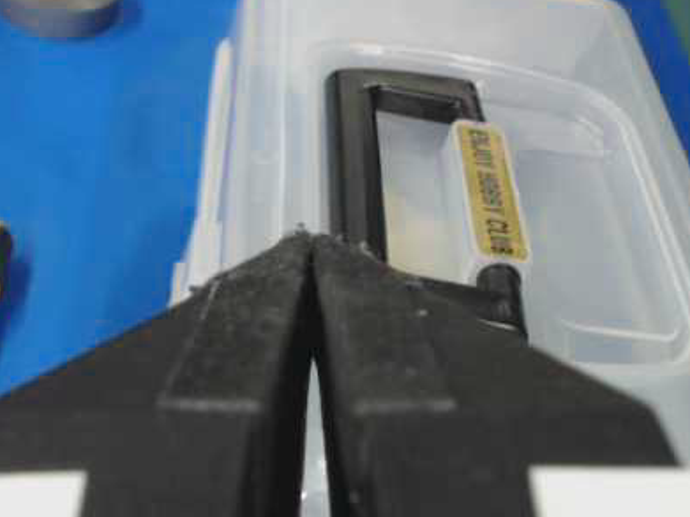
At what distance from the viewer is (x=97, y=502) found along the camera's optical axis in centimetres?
8.3

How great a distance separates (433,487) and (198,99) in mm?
521

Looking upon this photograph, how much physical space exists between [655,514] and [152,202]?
1.510 ft

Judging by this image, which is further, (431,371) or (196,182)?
(196,182)

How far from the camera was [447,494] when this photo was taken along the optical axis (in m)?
0.086

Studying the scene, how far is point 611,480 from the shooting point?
0.281 ft

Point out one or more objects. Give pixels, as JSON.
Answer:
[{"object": "box", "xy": [269, 180]}]

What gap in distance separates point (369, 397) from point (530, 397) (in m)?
0.014

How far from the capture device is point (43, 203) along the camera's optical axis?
0.510 metres

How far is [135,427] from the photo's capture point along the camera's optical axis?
0.094m

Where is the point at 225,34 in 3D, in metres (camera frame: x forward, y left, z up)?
(0.640, 0.067, 0.126)

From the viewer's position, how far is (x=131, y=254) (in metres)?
0.499

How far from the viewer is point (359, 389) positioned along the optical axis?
0.101 m

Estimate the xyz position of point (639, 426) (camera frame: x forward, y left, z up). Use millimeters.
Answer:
(95, -24, -14)

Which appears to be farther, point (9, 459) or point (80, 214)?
point (80, 214)

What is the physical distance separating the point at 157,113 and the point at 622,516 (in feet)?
1.686

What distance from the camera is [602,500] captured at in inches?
3.30

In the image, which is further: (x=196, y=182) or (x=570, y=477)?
(x=196, y=182)
